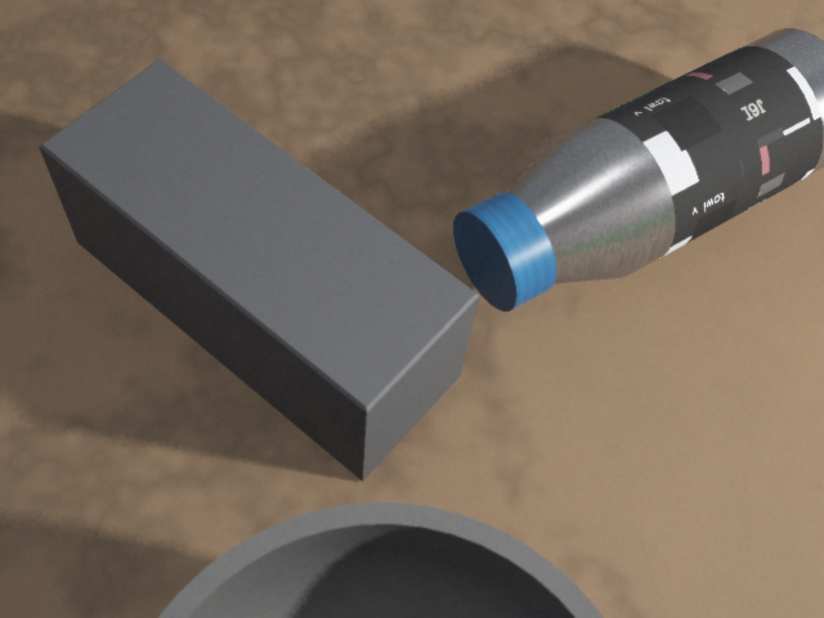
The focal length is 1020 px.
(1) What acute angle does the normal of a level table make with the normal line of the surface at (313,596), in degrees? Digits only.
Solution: 61
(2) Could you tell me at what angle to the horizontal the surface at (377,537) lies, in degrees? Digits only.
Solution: 87
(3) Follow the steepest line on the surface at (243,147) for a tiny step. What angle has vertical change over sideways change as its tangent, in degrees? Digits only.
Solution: 0
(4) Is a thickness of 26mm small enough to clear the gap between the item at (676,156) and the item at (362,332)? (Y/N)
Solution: N.
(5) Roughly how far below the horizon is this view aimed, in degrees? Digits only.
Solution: 60
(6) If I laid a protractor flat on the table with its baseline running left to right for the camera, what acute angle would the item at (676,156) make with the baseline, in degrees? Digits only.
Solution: 32
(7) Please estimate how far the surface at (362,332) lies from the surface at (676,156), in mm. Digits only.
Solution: 101
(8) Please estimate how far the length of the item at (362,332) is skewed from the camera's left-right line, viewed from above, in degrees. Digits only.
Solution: 40
